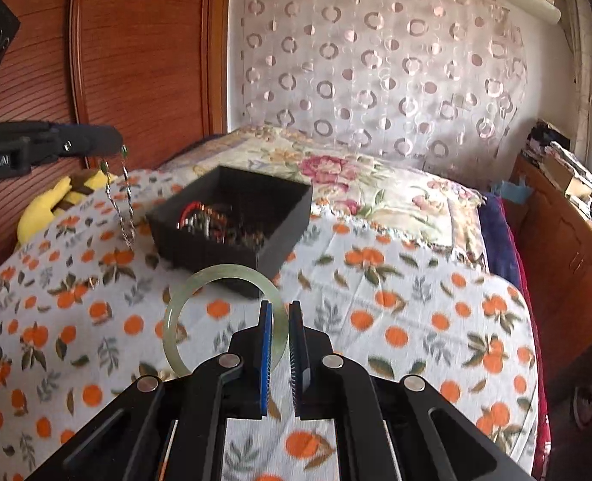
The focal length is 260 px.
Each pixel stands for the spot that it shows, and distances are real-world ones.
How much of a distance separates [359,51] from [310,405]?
6.838 ft

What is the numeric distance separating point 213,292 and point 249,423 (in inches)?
4.86

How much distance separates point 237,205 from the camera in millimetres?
319

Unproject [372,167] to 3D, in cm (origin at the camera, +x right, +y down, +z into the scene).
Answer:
(36.0, -34.2, 116.4)

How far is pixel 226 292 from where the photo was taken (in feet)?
0.757

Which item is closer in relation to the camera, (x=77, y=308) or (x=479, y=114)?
(x=77, y=308)

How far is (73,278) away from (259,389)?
282mm

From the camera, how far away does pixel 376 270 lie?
26.5 centimetres

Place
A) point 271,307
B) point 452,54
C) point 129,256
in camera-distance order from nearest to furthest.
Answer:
point 271,307 → point 129,256 → point 452,54

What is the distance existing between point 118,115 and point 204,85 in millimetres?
534

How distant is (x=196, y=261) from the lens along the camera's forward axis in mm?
227

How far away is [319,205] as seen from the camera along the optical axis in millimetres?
775

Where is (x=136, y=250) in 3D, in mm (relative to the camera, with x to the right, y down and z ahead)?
(-183, 11, 262)

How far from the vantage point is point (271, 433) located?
13.9 cm

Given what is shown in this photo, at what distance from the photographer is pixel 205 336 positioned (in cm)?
19.4

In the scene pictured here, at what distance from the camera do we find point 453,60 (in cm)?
127.4

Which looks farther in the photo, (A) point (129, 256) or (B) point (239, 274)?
(A) point (129, 256)
